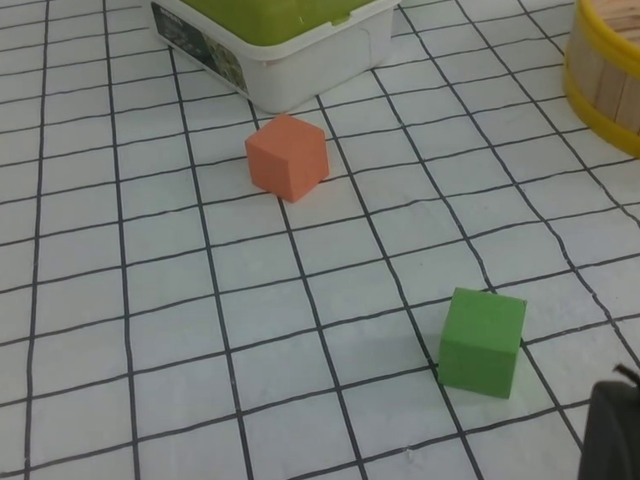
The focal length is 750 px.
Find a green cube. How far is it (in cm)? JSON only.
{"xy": [486, 315], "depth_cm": 34.8}
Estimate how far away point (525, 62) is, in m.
0.57
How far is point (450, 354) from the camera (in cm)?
34.6
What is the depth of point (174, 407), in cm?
36.1
